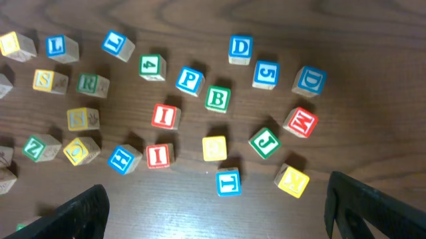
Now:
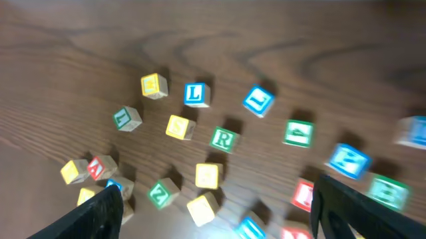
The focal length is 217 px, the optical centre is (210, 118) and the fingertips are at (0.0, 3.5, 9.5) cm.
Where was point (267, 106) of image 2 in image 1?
[122, 47]
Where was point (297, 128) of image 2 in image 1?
[148, 60]
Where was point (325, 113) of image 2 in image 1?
[176, 49]
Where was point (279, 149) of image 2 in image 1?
[144, 86]
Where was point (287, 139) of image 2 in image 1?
[142, 72]
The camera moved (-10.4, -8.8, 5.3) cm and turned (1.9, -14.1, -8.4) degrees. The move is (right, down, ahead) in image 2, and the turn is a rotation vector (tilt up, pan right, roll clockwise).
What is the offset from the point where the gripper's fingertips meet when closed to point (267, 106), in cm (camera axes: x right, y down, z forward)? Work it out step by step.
Match in image 1: (122, 47)
Lens distortion: small
With the camera's turn undone = (122, 47) rotated by (-1.9, 14.1, 8.4) degrees = (190, 51)
Disparity in x = 190 - 267 = -77 px
Pixels from centre = 190 - 210 = -20 px
Depth = (focal length · move right - pixels from centre · move ahead) / disparity = (217 · (-10.4) - (-20) · 5.3) / (-77) = (-2256.8 - (-106)) / (-77) = -2150.8 / (-77) = 27.9 cm
Right of the camera = (x - centre x) · depth / focal length = (267 - 210) · 27.9 / 217 = 7.3 cm
Down from the camera = (y - centre y) · depth / focal length = (106 - 118) · 27.9 / 217 = -1.5 cm
Offset = (right, down, depth) - fingertips = (7.3, -1.5, 27.9) - (0.0, 3.5, 9.5) = (7.3, -5.0, 18.4) cm
Between the fingers? no
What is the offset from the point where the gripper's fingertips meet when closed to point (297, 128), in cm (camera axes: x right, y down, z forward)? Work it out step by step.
Match in image 1: (148, 60)
Lens distortion: small
With the camera's turn undone = (148, 60) rotated by (-1.9, 14.1, 8.4) degrees = (211, 65)
Disparity in x = 211 - 297 = -86 px
Pixels from centre = 211 - 210 = 1 px
Depth = (focal length · move right - pixels from centre · move ahead) / disparity = (217 · (-10.4) - 1 · 5.3) / (-86) = (-2256.8 - 5.3) / (-86) = -2262.1 / (-86) = 26.3 cm
Right of the camera = (x - centre x) · depth / focal length = (297 - 210) · 26.3 / 217 = 10.5 cm
Down from the camera = (y - centre y) · depth / focal length = (128 - 118) · 26.3 / 217 = 1.2 cm
Offset = (right, down, depth) - fingertips = (10.5, 1.2, 26.3) - (0.0, 3.5, 9.5) = (10.5, -2.3, 16.8) cm
Between the fingers? no
